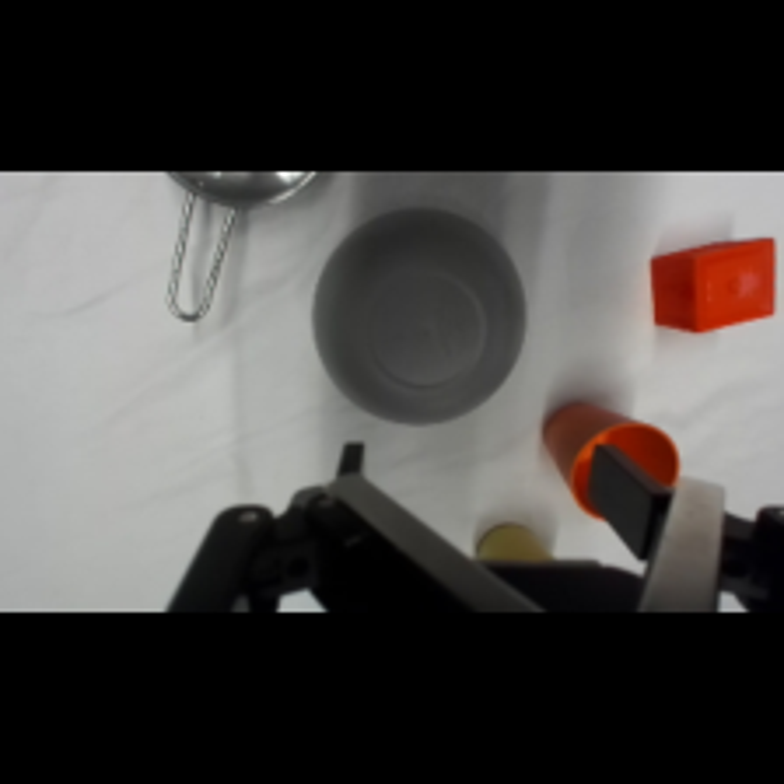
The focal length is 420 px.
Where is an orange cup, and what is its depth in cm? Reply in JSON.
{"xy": [572, 439], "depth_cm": 33.4}
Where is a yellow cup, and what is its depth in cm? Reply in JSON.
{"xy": [512, 540], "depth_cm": 38.9}
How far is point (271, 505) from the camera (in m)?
0.40
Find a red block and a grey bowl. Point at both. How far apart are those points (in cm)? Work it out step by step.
Red block: at (712, 285), depth ≈ 30.9 cm
Grey bowl: at (421, 316), depth ≈ 30.1 cm
Offset across the image ≈ 21.4 cm
Depth offset = 30.9 − 30.1 = 0.8 cm
Distance = √(offset across the image² + depth offset²) = √(21.4² + 0.8²) = 21.4 cm
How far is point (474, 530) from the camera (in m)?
0.41
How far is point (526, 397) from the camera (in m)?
0.38
